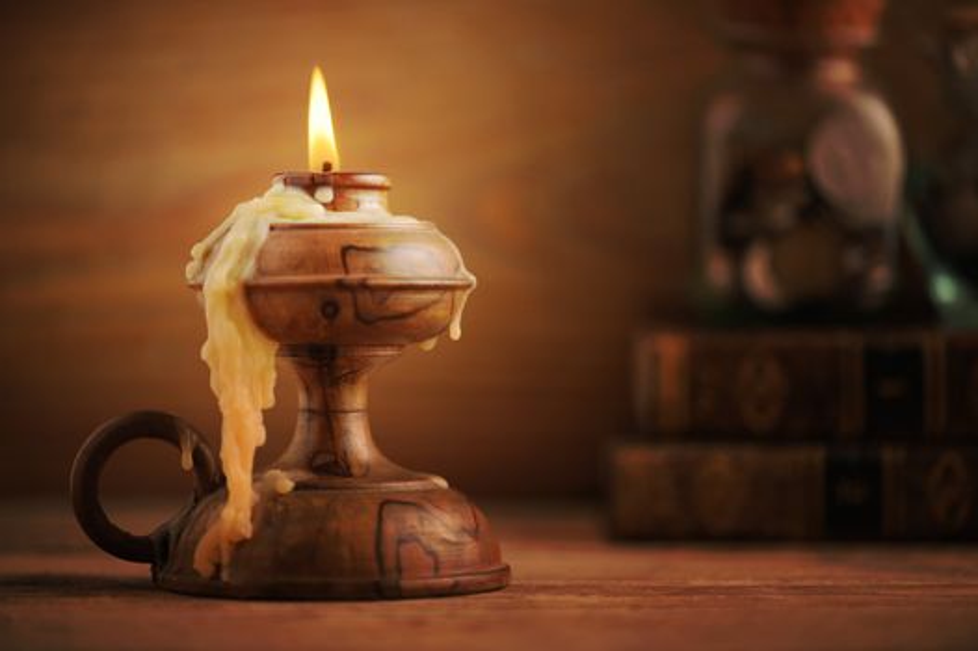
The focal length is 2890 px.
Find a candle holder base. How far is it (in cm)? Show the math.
Pixel: (343, 545)
Endpoints: (164, 553), (495, 542)
Size in the image = sqrt((495 - 164)**2 + (553 - 542)**2) = 331 px
Physical size ~ 9.8 cm
Distance from the camera = focal length * physical size / size in the image = 2890 * 9.8 / 331 = 85.6 cm
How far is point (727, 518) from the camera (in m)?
1.05
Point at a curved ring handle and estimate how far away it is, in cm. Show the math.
Pixel: (105, 451)
Endpoints: (84, 531), (183, 421)
Size in the image = sqrt((183 - 84)**2 + (531 - 421)**2) = 148 px
Physical size ~ 4.5 cm
Distance from the camera = focal length * physical size / size in the image = 2890 * 4.5 / 148 = 87.9 cm
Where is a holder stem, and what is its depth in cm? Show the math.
Pixel: (339, 421)
Endpoints: (324, 346), (354, 486)
Size in the image = sqrt((354 - 324)**2 + (486 - 346)**2) = 143 px
Physical size ~ 4.3 cm
Distance from the camera = focal length * physical size / size in the image = 2890 * 4.3 / 143 = 86.9 cm
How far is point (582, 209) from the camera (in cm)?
121.7
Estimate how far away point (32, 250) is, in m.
1.21
